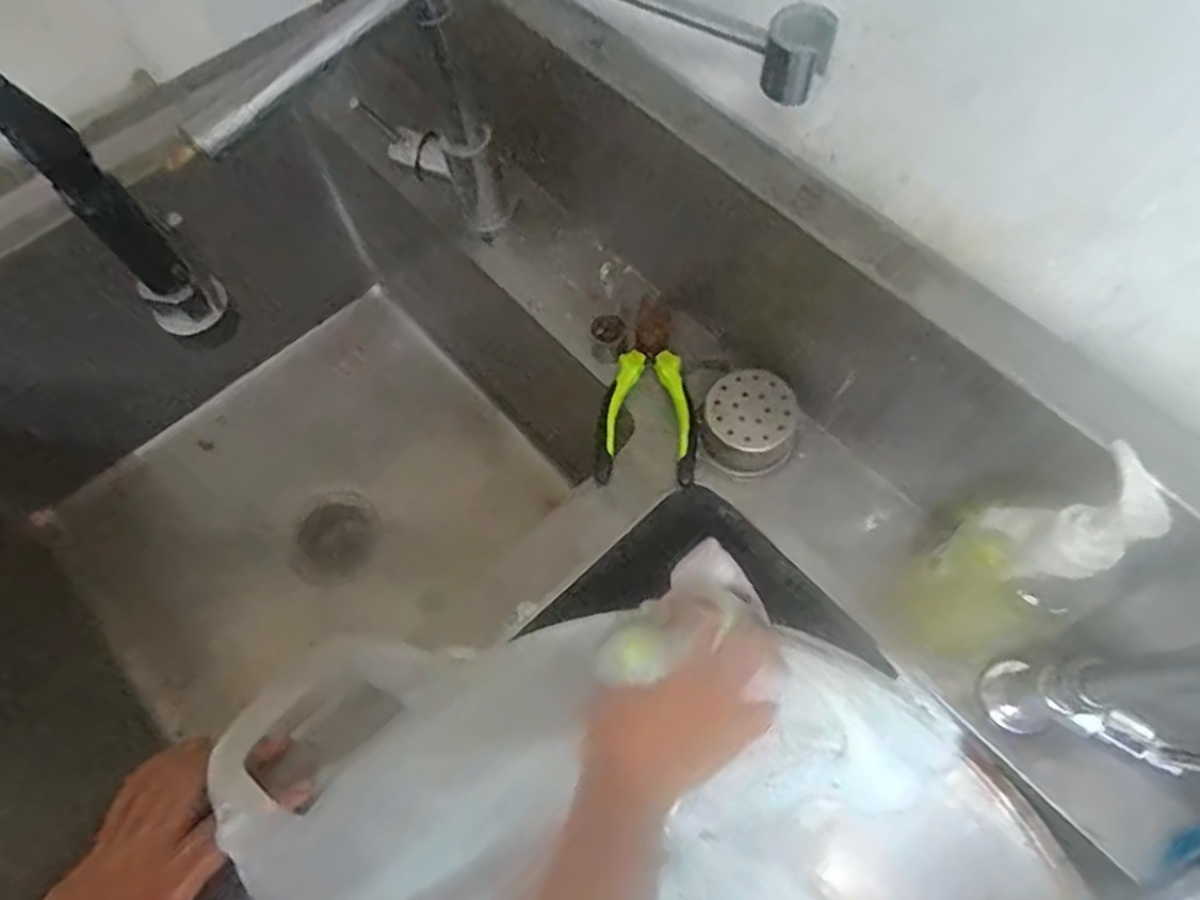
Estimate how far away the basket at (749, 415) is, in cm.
51.3
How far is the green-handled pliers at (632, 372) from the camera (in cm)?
53.8
